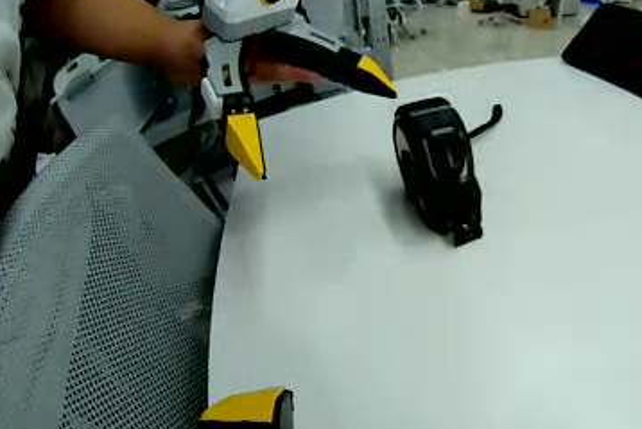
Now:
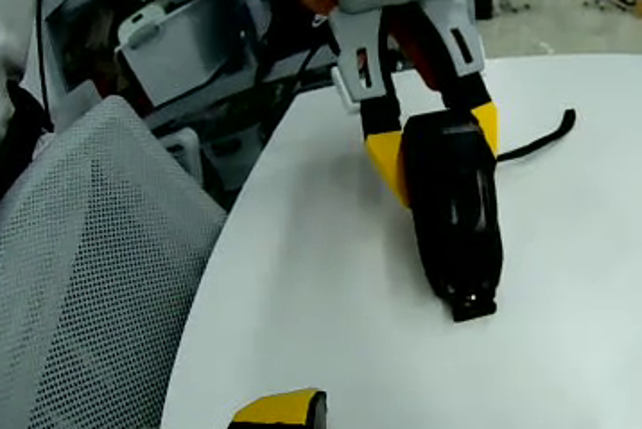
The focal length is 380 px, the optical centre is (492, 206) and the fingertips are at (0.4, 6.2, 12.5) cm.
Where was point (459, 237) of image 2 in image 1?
[452, 181]
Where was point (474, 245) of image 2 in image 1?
[462, 185]
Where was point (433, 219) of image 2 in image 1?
[426, 176]
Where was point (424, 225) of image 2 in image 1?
[422, 178]
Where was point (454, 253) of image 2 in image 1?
[446, 198]
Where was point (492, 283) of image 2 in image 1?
[478, 216]
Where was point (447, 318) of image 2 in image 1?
[448, 245]
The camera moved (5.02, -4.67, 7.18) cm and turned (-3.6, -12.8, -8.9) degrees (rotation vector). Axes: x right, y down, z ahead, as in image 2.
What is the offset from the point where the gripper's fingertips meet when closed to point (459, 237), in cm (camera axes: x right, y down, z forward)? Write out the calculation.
In image 1: (452, 181)
Lens distortion: small
With the camera's turn undone = (452, 181) rotated by (3.6, 12.8, 8.9) degrees = (543, 157)
Disparity in x = 543 − 459 = 84 px
Pixels from centre = 543 − 492 = 51 px
Depth = (focal length × move right − pixels from centre × move ahead) / disparity = (380 × 5.02 − 51 × 7.18) / 84 = (1907.6 − 366.18) / 84 = 1541.42 / 84 = 18.4 cm
Right of the camera = (x − centre x) × depth / focal length = (459 − 492) × 18.4 / 380 = -1.6 cm
Down from the camera = (y − centre y) × depth / focal length = (237 − 206) × 18.4 / 380 = 1.5 cm
From the fingertips = (right, down, depth) − fingertips = (-1.6, 1.5, 18.4) − (0.4, 6.2, 12.5) = (-2.0, -4.7, 5.9) cm
If I closed now, would that point be between the fingertips? no
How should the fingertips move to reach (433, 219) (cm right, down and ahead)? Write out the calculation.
In image 1: (426, 176)
Lens distortion: small
With the camera's turn undone = (426, 176) rotated by (3.6, 12.8, 8.9) degrees = (518, 149)
Disparity in x = 518 − 433 = 85 px
Pixels from centre = 518 − 492 = 26 px
Depth = (focal length × move right − pixels from centre × move ahead) / disparity = (380 × 5.02 − 26 × 7.18) / 85 = (1907.6 − 186.68) / 85 = 1720.92 / 85 = 20.2 cm
Right of the camera = (x − centre x) × depth / focal length = (433 − 492) × 20.2 / 380 = -3.1 cm
Down from the camera = (y − centre y) × depth / focal length = (219 − 206) × 20.2 / 380 = 0.7 cm
From the fingertips = (right, down, depth) − fingertips = (-3.1, 0.7, 20.2) − (0.4, 6.2, 12.5) = (-3.5, -5.5, 7.7) cm
If I closed now, would that point be between the fingertips? no
